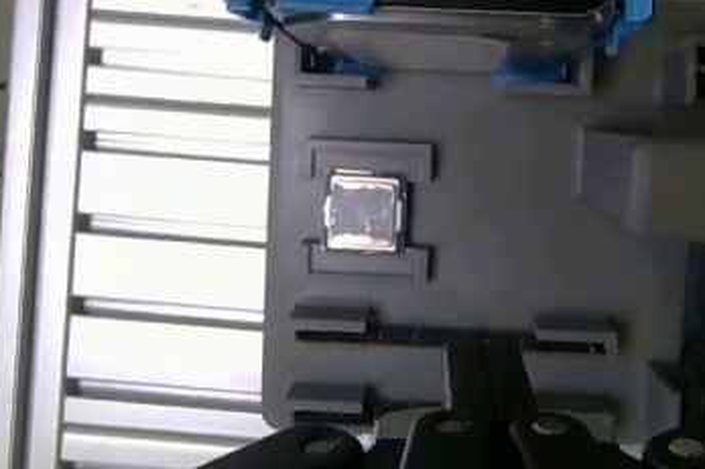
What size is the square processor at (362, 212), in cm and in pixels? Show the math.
Real size ≈ 3.6 cm
Opposite edges: (324, 212), (405, 212)
Size in pixels = 405 - 324 = 81 px
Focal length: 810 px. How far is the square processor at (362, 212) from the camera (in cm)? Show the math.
Depth = focal length * real size / size in pixels = 810 * 3.6 / 81 = 36.0 cm
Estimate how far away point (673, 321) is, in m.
0.368
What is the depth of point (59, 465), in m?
0.381
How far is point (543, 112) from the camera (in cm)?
36.8
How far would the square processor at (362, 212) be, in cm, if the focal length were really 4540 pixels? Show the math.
Depth = focal length * real size / size in pixels = 4540 * 3.6 / 81 = 201.8 cm
